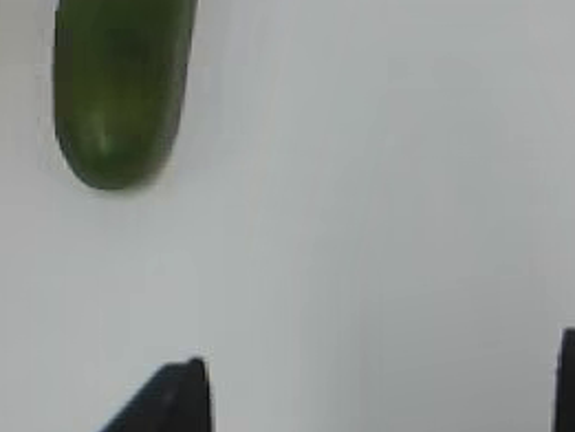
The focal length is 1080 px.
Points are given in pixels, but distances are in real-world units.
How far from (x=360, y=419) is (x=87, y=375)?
0.305 ft

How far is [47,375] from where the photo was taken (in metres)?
0.374

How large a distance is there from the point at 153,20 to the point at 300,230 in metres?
0.099

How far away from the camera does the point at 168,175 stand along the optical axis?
1.367 feet

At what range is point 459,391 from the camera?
1.182 feet

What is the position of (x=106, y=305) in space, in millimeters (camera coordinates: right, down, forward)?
(-63, 31, 387)

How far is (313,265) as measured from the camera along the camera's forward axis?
391 mm

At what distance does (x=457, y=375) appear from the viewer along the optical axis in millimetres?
364

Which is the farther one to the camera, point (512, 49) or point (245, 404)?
point (512, 49)

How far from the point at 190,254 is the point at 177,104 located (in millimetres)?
67

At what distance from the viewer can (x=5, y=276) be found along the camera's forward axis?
1.300 ft

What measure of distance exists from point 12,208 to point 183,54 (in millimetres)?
90

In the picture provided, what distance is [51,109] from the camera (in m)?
0.438

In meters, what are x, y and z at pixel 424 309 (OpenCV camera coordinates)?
(0.048, 0.033, 0.378)

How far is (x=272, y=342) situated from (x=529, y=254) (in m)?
0.099

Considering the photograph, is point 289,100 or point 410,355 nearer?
point 410,355

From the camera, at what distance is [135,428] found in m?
0.101

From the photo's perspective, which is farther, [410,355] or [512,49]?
[512,49]

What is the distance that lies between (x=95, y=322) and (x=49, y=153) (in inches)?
3.08

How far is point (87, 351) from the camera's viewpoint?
37.8 cm

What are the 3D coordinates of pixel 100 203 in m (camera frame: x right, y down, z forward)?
(-0.069, -0.005, 0.411)
